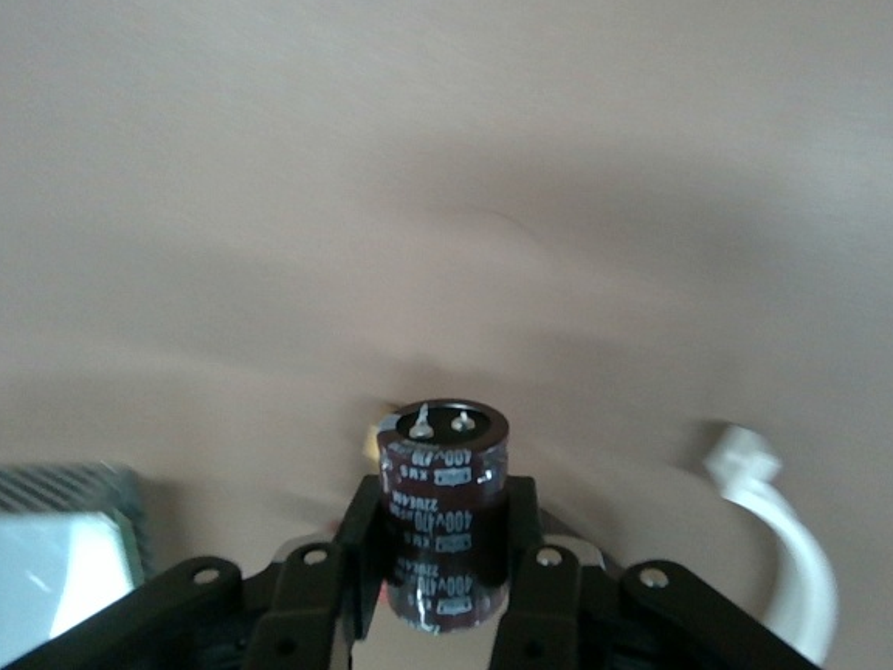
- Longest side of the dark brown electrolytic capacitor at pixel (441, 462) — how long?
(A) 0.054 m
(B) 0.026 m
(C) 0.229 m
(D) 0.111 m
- (A)
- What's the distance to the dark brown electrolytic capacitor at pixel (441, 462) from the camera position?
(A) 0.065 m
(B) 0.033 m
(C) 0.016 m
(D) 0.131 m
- (D)
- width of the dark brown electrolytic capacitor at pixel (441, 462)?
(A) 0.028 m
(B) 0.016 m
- (A)
